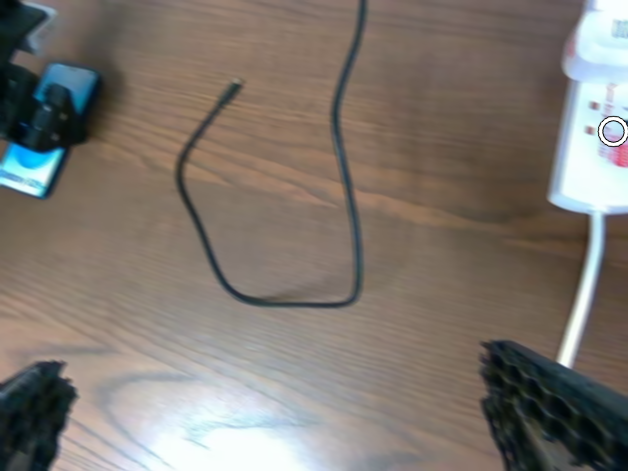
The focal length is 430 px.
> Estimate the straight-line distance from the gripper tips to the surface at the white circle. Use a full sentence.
Measured from the fingertips, the surface at the white circle is 0.377 m away.
